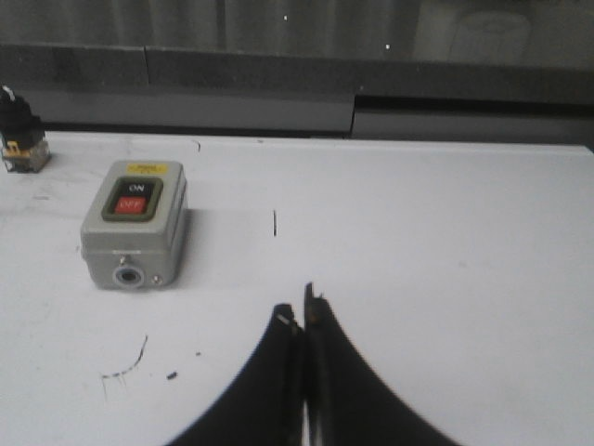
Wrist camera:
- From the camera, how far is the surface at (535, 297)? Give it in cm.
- Roughly 34.2 centimetres.
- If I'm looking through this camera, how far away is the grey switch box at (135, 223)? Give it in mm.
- Roughly 303 millimetres.
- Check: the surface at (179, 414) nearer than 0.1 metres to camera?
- No.
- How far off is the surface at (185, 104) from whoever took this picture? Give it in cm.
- Roughly 51.3 centimetres.
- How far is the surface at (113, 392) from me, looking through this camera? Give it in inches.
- Roughly 10.2 inches.
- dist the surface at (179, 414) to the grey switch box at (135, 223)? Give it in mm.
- Roughly 123 millimetres.
